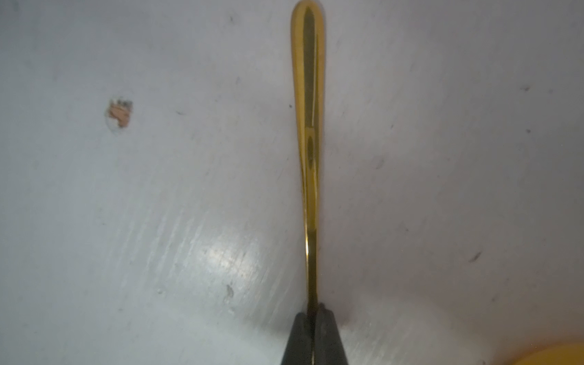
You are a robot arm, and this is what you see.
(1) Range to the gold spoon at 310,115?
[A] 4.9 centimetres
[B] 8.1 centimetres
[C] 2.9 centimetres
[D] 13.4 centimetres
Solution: B
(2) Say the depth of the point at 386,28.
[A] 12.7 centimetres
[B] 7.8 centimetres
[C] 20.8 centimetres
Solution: B
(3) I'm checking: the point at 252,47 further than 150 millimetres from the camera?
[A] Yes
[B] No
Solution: B
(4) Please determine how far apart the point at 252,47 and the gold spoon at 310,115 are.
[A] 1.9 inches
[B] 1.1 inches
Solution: B
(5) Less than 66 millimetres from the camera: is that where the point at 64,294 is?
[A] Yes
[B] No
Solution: B
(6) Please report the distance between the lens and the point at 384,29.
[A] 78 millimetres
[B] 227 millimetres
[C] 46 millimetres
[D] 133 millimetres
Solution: A
